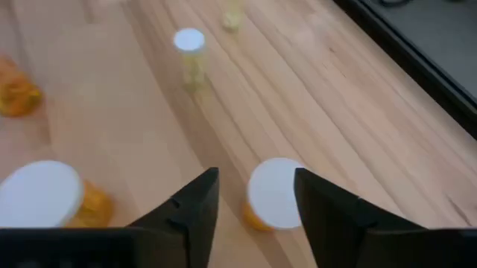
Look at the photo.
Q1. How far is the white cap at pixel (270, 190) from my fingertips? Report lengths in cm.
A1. The white cap at pixel (270, 190) lies roughly 4.8 cm from the fingertips.

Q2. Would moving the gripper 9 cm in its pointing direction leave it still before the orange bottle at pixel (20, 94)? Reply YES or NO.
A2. YES.

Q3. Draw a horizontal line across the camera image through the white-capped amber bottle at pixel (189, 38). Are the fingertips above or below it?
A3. In the camera image, the fingertips are below the white-capped amber bottle at pixel (189, 38).

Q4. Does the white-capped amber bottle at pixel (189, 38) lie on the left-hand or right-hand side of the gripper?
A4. Relative to the gripper, the white-capped amber bottle at pixel (189, 38) is on the left.

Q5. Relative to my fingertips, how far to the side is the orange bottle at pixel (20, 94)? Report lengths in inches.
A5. To be in line with the orange bottle at pixel (20, 94), the fingertips should slide 8.3 in to the left.

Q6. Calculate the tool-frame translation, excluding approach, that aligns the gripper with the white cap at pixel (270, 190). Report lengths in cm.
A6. The sideways and vertical offset from the gripper's axis to the white cap at pixel (270, 190) is 1.0 cm to the right and 3.1 cm down.

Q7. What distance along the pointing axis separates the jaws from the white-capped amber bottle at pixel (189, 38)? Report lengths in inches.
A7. For the fingertips to be even with the white-capped amber bottle at pixel (189, 38), the arm must advance 5.2 in.

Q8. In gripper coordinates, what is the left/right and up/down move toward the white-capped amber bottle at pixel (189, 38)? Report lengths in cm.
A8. The sideways and vertical offset from the gripper's axis to the white-capped amber bottle at pixel (189, 38) is 5.3 cm to the left and 6.2 cm up.

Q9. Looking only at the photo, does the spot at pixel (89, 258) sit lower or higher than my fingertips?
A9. In the photo, the spot at pixel (89, 258) appears lower than the fingertips.

